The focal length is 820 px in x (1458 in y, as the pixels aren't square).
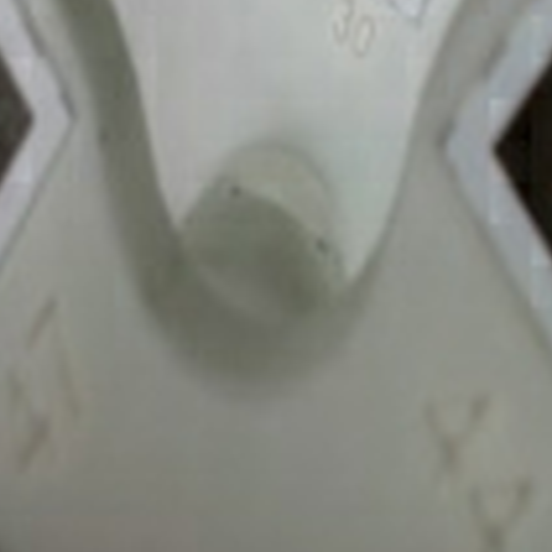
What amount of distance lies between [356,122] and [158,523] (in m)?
0.139

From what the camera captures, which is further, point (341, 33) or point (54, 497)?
point (341, 33)

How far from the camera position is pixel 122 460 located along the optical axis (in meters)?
0.069

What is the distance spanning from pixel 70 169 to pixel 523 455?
1.43 inches

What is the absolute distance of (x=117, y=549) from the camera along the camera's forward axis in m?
0.071

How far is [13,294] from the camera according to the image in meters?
0.067

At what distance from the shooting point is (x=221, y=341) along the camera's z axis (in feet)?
0.235

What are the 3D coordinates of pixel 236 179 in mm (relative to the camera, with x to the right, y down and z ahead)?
(-9, -12, 185)

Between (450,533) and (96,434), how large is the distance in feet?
0.095

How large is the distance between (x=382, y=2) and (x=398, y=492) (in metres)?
0.141

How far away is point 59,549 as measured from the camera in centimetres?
7.1

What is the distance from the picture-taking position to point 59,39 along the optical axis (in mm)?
63

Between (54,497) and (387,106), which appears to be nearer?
(54,497)

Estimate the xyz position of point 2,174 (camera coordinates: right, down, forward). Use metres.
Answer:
(-0.022, -0.005, 0.065)

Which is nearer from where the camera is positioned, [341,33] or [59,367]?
[59,367]

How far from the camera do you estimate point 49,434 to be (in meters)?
0.069

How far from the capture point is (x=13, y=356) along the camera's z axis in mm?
68

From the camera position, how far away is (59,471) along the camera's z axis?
7.0 centimetres

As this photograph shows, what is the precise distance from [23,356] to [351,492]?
0.091 feet

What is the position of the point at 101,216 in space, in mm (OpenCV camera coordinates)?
(-14, -3, 65)
